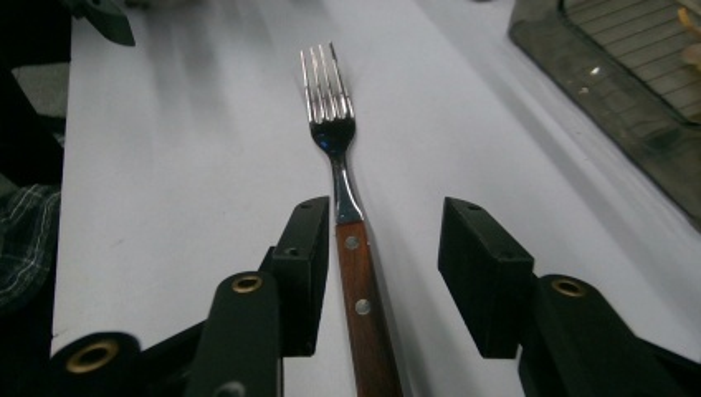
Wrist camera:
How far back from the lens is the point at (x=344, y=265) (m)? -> 0.143 m.
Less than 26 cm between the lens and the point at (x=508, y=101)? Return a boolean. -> True
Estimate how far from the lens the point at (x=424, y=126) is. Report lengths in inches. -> 7.2 in.
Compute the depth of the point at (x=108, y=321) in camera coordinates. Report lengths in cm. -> 15.5 cm.
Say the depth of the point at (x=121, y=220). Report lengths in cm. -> 18.1 cm.
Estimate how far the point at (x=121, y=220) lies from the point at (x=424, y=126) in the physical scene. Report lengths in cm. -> 16.1 cm.
